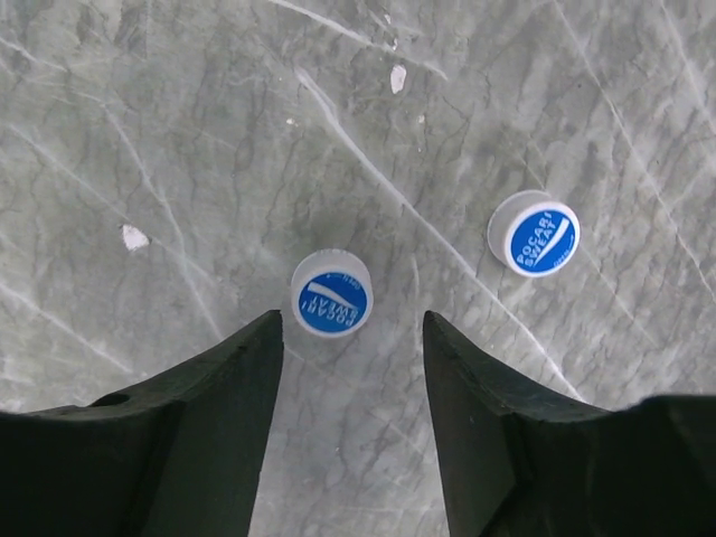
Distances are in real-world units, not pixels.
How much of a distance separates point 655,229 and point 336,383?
14.7 cm

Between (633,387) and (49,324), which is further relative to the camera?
(633,387)

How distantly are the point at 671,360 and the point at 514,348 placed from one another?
0.273 feet

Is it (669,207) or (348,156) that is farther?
(669,207)

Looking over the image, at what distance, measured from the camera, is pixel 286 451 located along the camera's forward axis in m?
0.202

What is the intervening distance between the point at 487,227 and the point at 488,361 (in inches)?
3.28

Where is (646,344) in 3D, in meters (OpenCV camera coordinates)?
(0.130, 0.036, 0.203)

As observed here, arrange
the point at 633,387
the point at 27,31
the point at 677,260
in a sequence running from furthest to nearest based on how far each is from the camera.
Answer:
the point at 633,387 → the point at 677,260 → the point at 27,31

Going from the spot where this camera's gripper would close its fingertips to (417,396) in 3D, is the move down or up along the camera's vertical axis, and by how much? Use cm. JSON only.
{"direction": "down", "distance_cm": 4.0}

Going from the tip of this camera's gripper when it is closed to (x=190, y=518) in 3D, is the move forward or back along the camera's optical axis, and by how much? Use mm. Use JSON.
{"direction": "back", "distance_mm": 72}

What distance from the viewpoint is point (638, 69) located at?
0.152 meters

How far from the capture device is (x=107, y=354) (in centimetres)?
17.1

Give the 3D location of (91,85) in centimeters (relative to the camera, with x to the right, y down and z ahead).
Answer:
(-8.5, -5.6, 13.4)

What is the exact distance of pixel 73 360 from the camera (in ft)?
0.560

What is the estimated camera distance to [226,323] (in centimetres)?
17.2

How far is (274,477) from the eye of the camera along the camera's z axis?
20.8 centimetres

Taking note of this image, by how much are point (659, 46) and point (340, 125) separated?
4.46 inches

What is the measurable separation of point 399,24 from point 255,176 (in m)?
0.068

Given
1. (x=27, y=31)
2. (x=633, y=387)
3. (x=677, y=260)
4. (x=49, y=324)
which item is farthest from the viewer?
(x=633, y=387)

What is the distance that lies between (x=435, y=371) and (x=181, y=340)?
0.360ft

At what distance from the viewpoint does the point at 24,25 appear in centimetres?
12.6

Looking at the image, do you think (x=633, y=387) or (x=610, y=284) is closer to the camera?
(x=610, y=284)

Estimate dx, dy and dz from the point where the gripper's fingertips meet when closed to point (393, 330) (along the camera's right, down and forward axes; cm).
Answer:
(1.6, 0.8, 3.4)

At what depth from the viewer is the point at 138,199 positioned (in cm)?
15.0

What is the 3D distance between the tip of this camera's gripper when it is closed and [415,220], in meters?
0.045

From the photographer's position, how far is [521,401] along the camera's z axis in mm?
73

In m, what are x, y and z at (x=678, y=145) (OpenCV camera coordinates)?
(0.119, -0.046, 0.165)
